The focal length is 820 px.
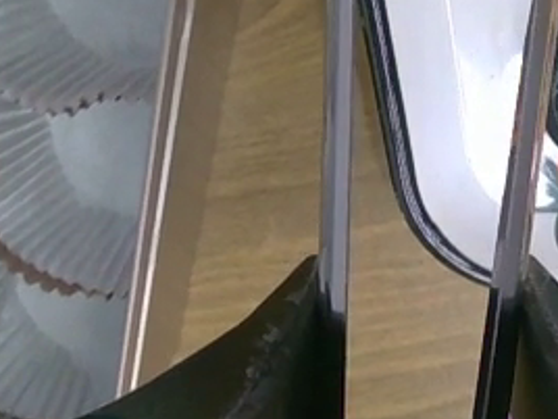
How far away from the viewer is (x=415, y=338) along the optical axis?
283 mm

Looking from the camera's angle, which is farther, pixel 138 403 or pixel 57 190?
pixel 57 190

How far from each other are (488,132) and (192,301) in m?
0.120

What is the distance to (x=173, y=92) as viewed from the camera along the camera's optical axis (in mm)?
199

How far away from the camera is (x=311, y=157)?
260 mm

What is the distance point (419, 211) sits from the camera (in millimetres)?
241

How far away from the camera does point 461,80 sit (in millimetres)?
234

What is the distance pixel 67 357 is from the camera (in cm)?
30.0

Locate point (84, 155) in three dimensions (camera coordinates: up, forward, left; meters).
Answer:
(0.017, 0.269, 0.060)

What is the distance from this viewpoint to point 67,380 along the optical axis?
0.967ft

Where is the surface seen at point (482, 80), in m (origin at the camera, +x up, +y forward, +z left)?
(0.038, 0.232, -0.059)

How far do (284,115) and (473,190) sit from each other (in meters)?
0.063

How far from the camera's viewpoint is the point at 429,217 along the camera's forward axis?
24.2 centimetres

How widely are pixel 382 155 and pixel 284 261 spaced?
0.052 m

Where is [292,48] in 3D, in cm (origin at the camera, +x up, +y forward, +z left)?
(4.8, 24.5, -0.4)

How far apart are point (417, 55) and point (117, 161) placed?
101 millimetres

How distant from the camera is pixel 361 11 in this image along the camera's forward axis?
0.220 meters

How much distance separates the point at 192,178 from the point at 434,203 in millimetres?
71
